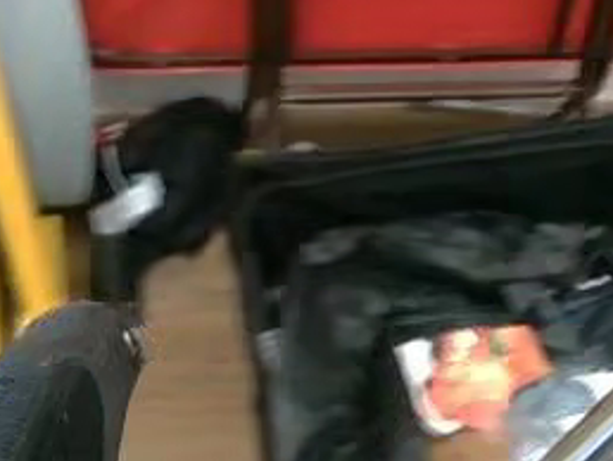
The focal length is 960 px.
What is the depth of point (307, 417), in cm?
74.2
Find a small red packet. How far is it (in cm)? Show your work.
Pixel: (464, 376)
Edges: (465, 330), (490, 429)
Size in pixels = √((490 − 465)² + (429 − 330)²) = 102 px
Physical size ≈ 9.0 cm
Depth = focal length × physical size / size in pixels = 960 × 9.0 / 102 = 84.7 cm
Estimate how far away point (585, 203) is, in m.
0.96
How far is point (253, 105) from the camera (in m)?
1.09
